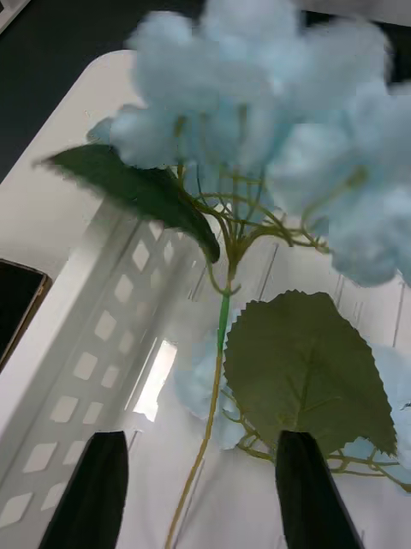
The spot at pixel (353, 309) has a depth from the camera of 0.27 m.
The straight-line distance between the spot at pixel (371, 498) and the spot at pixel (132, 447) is 0.16 m.
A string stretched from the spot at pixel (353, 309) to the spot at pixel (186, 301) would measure 0.13 m.
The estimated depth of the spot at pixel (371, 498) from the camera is 0.21 m.
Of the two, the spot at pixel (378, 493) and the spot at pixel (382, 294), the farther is the spot at pixel (382, 294).
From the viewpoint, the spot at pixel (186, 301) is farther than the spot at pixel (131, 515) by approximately 0.06 m.
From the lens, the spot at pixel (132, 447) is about 0.23 m away.
